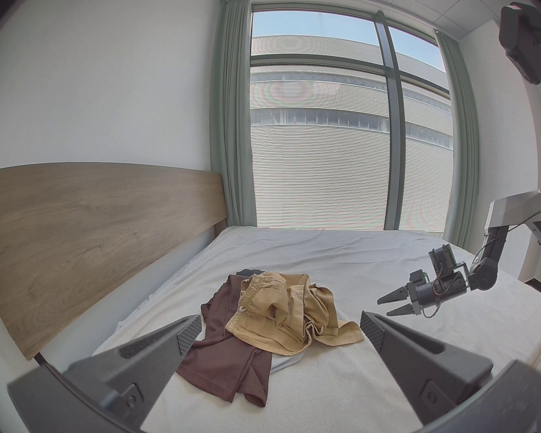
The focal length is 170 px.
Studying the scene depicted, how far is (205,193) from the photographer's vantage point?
3.742 ft

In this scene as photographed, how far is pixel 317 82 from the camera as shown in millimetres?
1365

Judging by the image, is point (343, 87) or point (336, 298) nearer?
point (336, 298)

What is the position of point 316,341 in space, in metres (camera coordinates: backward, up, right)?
(-0.369, -0.328, 0.118)

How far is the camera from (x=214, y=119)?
52.49 inches

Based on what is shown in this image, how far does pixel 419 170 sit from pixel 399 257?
1.159 meters

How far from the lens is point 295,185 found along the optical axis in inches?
60.71

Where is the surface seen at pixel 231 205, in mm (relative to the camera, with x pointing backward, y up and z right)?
(-1477, 97, -337)

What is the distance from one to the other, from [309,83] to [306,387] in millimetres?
1991

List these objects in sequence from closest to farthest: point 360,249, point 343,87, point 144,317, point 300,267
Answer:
point 144,317, point 300,267, point 360,249, point 343,87

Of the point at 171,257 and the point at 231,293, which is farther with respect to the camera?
the point at 171,257

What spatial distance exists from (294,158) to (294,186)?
24.8 cm

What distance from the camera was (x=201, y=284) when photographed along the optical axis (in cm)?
62.7

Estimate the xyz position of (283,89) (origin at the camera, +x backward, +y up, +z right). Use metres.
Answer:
(-1.405, 1.198, 0.113)

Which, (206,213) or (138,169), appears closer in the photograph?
(138,169)

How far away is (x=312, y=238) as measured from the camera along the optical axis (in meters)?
1.200

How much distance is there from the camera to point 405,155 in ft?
4.366

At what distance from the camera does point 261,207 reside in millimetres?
1584

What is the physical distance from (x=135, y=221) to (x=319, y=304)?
26.67 inches

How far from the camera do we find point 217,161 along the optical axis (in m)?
1.410

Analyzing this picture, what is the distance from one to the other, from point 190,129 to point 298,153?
91.4 centimetres

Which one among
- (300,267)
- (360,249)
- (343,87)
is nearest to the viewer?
(300,267)

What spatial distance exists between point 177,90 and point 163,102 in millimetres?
191
